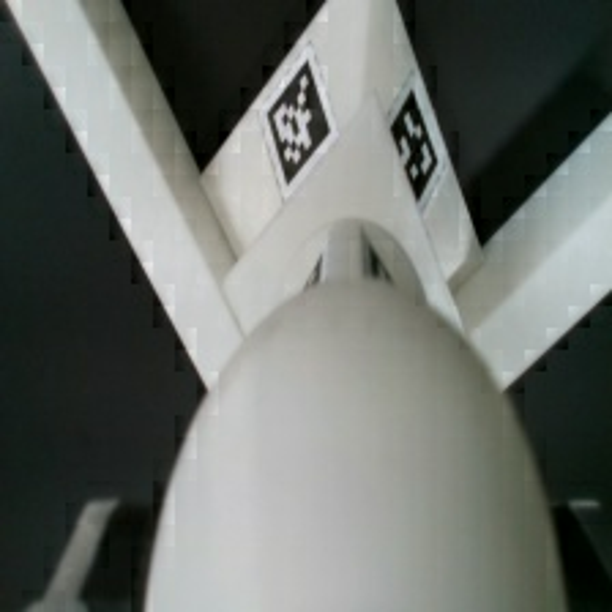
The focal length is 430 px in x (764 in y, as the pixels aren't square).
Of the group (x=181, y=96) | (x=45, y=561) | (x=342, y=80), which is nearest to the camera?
(x=342, y=80)

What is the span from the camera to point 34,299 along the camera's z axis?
0.20 metres

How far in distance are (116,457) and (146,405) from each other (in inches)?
1.01

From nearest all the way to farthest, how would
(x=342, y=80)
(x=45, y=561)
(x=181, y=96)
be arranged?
(x=342, y=80) < (x=181, y=96) < (x=45, y=561)

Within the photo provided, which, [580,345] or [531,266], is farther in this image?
[580,345]

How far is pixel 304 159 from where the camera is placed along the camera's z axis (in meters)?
0.16

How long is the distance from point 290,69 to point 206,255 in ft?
0.17

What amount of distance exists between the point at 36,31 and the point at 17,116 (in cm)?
4.9

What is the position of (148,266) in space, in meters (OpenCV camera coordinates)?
(-0.062, -0.007, 0.165)

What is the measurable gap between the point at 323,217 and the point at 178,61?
87mm

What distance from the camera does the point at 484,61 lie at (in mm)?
173

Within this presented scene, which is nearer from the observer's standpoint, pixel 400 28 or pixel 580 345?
pixel 400 28

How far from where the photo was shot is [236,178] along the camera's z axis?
177mm

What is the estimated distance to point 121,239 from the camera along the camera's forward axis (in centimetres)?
19.6

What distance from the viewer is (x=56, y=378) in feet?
0.70

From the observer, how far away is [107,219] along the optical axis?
0.19 meters

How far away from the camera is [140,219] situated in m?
0.16

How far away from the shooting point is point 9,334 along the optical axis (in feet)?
0.68

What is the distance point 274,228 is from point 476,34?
10.0 centimetres

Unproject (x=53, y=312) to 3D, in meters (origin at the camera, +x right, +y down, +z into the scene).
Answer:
(-0.121, 0.003, 0.205)

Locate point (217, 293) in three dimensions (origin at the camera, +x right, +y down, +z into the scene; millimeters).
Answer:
(-36, -2, 167)

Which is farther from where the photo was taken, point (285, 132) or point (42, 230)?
point (42, 230)

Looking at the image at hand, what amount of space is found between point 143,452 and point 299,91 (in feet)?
0.44
